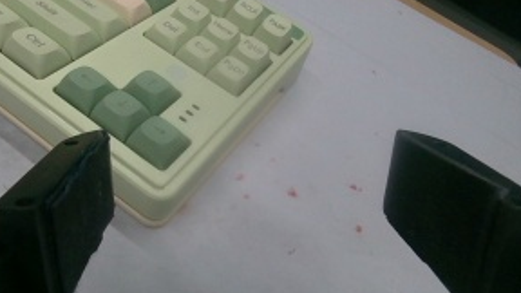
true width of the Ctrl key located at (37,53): 2.2 cm
